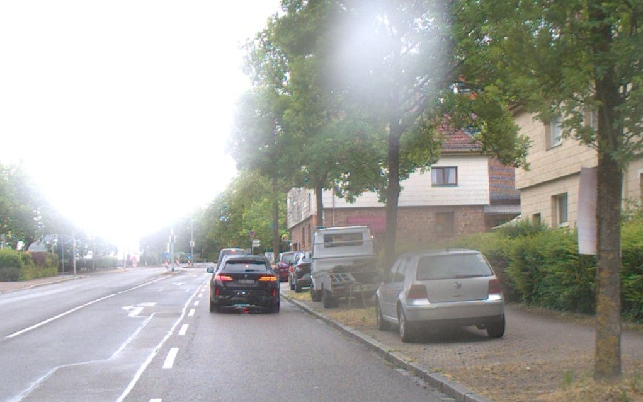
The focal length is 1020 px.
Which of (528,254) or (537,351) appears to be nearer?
(537,351)

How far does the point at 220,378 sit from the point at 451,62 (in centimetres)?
1233

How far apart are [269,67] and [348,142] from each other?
12.7 feet

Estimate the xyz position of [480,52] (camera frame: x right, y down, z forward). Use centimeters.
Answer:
(311, -277, 2026)

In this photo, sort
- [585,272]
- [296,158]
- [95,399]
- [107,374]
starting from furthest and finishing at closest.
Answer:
[296,158] → [585,272] → [107,374] → [95,399]

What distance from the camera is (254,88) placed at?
3634 centimetres

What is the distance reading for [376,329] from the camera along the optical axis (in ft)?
63.2

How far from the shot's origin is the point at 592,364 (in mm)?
12552

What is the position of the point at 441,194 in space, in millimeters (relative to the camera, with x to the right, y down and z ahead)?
(7003, -361, 59616)

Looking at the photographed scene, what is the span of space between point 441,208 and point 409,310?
43641 millimetres

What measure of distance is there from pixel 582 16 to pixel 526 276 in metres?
13.1

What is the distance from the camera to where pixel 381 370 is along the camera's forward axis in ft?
44.8

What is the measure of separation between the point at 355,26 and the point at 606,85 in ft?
34.9

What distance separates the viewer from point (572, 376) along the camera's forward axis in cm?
1185

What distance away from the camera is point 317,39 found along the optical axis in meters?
23.9

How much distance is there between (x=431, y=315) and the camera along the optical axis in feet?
53.5

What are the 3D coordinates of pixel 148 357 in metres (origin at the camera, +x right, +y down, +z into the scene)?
(-2.60, 2.24, 15.14)

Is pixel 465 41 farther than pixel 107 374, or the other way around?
pixel 465 41

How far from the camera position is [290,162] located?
3306cm

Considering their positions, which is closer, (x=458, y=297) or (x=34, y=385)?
(x=34, y=385)

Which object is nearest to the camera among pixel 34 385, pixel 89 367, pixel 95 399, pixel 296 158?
pixel 95 399

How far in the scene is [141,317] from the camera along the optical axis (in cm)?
2500

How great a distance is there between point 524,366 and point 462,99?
9264 mm
